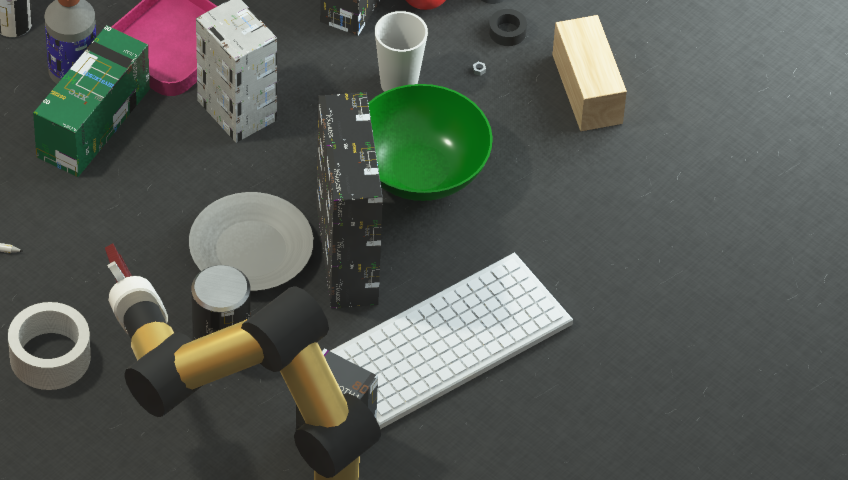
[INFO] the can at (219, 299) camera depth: 4.91 m
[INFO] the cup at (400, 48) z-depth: 5.26 m
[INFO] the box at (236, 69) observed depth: 5.08 m
